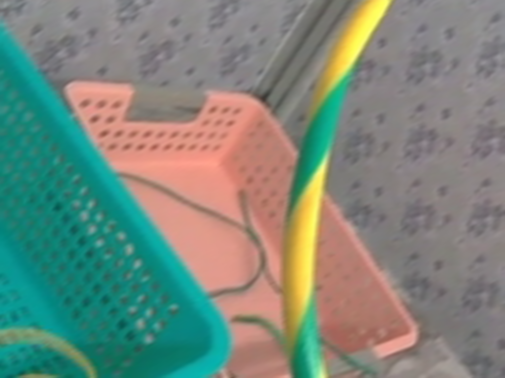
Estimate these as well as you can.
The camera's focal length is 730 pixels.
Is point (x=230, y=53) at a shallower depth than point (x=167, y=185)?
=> No.
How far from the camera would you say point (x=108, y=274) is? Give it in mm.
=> 515 millimetres.
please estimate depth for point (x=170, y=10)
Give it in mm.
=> 750 millimetres.
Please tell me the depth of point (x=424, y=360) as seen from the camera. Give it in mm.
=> 715 millimetres.
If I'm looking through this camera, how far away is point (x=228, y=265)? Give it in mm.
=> 668 millimetres.
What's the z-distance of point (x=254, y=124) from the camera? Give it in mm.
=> 732 millimetres.
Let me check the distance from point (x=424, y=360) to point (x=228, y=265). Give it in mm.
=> 225 millimetres.
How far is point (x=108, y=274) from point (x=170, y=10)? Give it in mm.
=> 331 millimetres.
